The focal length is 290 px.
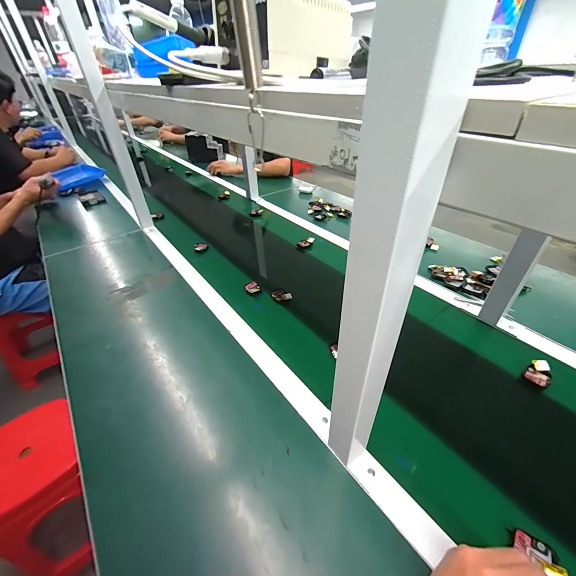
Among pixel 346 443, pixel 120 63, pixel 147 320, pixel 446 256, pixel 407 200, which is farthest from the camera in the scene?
pixel 120 63

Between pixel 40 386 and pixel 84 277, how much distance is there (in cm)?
88.4

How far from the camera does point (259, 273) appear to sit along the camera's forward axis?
141.5cm

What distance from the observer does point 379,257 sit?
0.659 feet

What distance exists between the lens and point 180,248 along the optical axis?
106.7 cm

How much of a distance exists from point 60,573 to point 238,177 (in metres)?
1.561

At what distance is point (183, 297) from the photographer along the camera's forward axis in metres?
0.716

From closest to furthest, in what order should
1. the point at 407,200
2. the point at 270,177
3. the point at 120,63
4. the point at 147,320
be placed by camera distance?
the point at 407,200
the point at 147,320
the point at 120,63
the point at 270,177

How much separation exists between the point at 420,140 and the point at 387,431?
17.08 inches

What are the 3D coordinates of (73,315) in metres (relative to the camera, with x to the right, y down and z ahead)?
(-0.479, 0.063, 0.653)

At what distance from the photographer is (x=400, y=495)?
36.1 cm

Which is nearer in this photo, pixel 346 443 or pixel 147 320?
pixel 346 443

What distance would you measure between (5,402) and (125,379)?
129.2 cm

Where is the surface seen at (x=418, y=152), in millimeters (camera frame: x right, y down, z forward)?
(69, -71, 155)

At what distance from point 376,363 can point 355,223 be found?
0.136m

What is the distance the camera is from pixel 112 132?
2.749 ft

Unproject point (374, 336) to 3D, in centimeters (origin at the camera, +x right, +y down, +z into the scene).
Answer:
(7.2, 4.1, 23.6)

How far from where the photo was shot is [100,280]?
31.14 inches

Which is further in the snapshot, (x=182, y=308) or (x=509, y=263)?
(x=182, y=308)

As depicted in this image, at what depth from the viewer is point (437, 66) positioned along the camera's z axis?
0.134 metres

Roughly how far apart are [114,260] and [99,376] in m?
0.504

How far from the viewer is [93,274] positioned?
2.701 ft

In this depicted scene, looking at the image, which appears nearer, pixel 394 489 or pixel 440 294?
pixel 394 489
